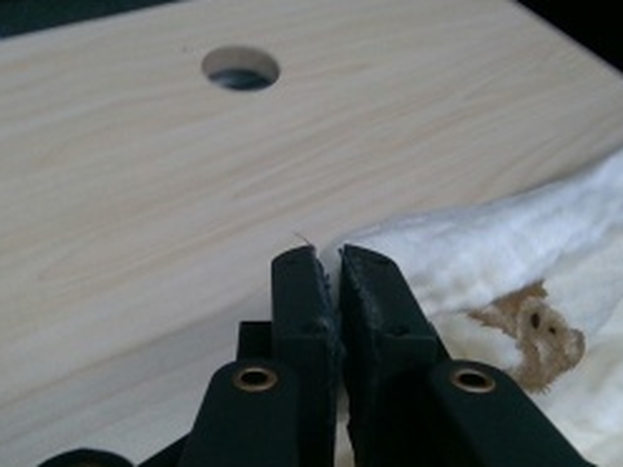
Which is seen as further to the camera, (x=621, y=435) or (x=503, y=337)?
(x=621, y=435)

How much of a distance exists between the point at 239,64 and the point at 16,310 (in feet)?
0.715

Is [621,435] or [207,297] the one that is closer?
[621,435]

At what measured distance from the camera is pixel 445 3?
0.441m

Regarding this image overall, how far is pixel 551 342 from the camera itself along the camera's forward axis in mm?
167

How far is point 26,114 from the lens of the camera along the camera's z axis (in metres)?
0.295

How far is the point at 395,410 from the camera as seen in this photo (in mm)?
78

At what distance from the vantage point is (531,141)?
13.67 inches

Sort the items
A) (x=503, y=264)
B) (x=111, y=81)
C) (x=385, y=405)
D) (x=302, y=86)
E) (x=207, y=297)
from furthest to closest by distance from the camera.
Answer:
(x=302, y=86), (x=111, y=81), (x=207, y=297), (x=503, y=264), (x=385, y=405)

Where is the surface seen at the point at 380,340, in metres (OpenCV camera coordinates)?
(0.010, 0.015, 0.077)

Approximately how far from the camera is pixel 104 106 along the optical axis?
1.009 feet

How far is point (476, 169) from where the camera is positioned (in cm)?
32.2

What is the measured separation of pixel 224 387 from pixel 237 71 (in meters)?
0.323

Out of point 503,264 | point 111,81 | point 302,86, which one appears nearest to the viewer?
point 503,264

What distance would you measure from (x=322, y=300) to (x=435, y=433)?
2.9 centimetres

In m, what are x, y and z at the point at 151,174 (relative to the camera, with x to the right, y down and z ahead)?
(-0.083, -0.031, 0.282)

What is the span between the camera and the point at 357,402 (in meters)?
0.084

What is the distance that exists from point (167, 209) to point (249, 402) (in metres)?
0.215

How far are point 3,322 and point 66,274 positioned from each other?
0.032m

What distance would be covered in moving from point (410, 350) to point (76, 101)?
0.288 m

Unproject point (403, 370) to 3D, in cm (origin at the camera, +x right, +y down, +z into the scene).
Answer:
(1.3, 1.9, 7.7)

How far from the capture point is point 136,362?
21.6 cm
